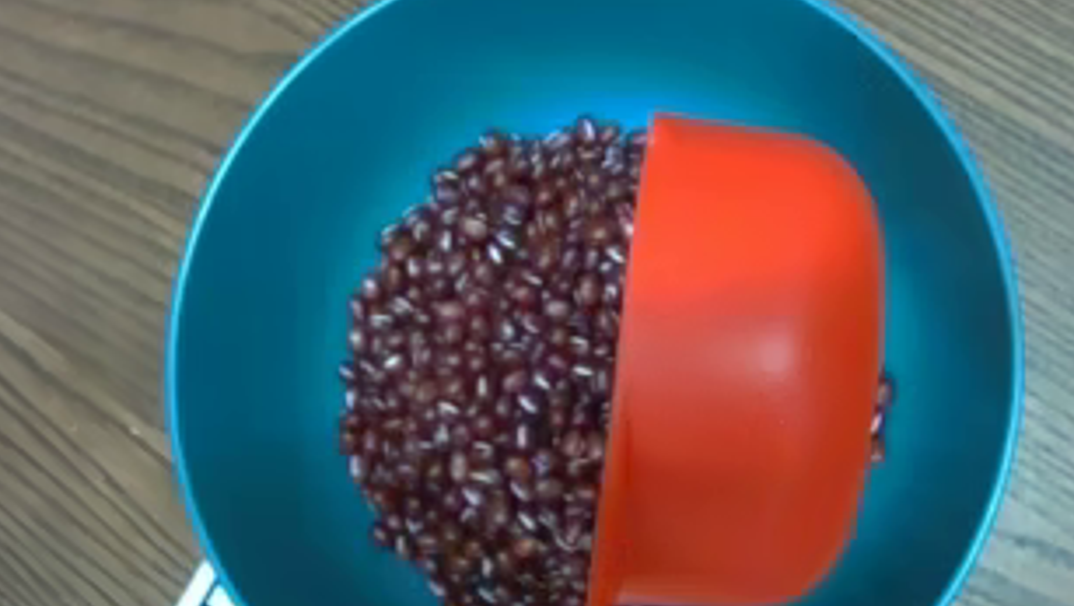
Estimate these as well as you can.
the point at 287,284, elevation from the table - 7.0 cm
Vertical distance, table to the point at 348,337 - 5.0 cm
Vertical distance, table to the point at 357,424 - 5.1 cm
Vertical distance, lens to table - 31.7 cm
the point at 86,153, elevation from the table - 0.0 cm
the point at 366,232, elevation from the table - 5.4 cm
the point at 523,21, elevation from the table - 8.3 cm
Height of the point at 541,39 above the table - 7.5 cm
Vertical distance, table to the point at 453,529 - 5.2 cm
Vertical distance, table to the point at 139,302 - 0.0 cm
